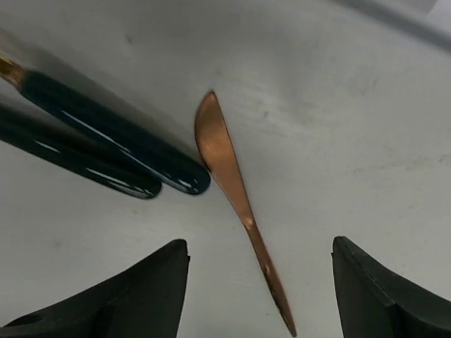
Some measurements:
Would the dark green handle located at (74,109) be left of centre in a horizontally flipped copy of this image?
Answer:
No.
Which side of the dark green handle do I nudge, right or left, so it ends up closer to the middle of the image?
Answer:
Left.
